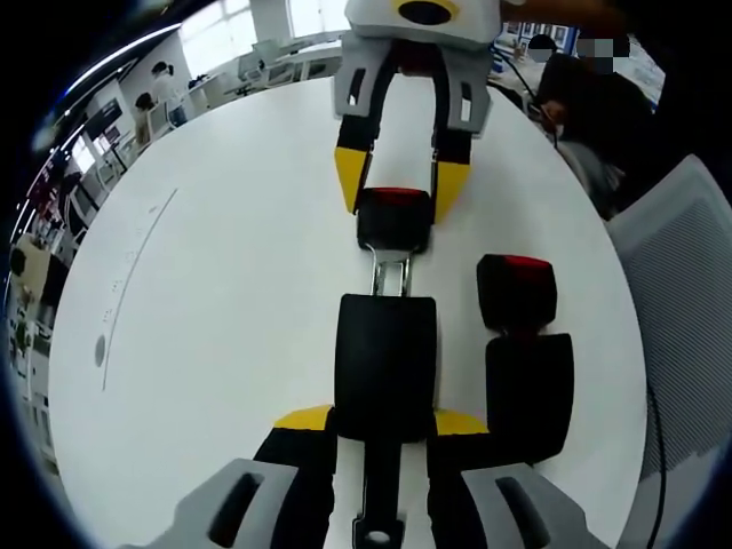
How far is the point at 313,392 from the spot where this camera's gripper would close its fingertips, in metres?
0.044

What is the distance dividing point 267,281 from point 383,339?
10.1 cm

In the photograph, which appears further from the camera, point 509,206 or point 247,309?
point 509,206

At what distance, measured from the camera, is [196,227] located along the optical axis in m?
0.195

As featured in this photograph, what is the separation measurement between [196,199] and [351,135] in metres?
0.217

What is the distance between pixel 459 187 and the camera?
14.7 cm

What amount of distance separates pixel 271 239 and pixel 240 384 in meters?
0.114

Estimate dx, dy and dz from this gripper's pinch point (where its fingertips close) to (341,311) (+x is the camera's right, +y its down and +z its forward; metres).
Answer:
(-0.021, -0.049, 0.006)

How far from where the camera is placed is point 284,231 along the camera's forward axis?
0.183 meters

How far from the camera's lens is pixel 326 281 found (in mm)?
162

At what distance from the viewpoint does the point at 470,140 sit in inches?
5.02

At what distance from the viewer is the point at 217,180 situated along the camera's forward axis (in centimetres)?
22.8

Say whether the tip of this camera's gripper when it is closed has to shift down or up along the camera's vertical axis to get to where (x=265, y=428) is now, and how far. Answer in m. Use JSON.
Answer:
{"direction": "down", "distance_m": 0.026}

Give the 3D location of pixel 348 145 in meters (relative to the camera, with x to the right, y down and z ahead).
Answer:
(-0.019, -0.097, 0.139)

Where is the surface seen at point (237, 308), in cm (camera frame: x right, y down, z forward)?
(-10.2, 1.1, 15.6)

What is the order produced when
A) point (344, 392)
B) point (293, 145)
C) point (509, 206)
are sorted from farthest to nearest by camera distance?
point (293, 145), point (509, 206), point (344, 392)

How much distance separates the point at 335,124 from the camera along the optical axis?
26.3 cm

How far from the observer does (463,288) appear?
15.7 cm

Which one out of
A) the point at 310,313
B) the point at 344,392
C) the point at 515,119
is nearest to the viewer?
the point at 344,392

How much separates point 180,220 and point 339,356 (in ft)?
0.843

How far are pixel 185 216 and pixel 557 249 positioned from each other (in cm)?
38.7

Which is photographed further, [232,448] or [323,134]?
[323,134]

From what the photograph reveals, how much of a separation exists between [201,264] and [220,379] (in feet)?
0.345

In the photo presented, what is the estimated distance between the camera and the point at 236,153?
0.252 metres

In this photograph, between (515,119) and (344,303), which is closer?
(344,303)

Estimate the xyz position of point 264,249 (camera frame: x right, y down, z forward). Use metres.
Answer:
(-0.089, -0.034, 0.176)

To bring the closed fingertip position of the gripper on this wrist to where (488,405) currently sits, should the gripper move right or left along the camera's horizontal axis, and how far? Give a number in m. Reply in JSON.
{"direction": "right", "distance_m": 0.062}
